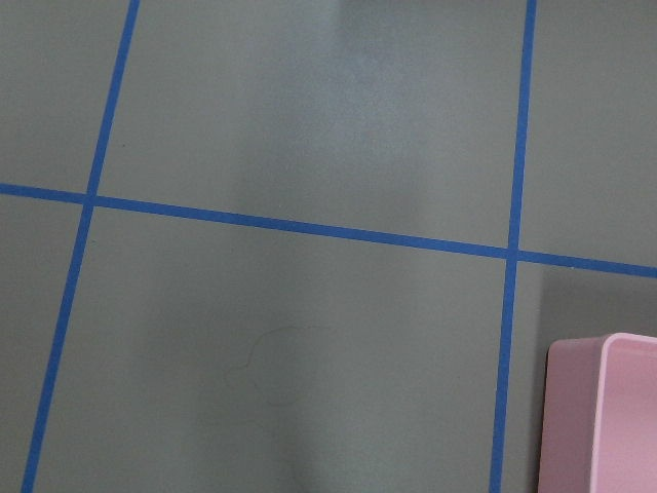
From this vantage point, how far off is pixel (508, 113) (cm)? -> Relative to the camera, pixel (508, 113) sits at a depth of 46.4 cm.
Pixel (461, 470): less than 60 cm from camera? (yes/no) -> yes
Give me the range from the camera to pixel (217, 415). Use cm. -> The estimated depth of pixel (217, 415) from the camera is 42.1 cm.
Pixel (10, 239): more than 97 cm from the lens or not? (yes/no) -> no
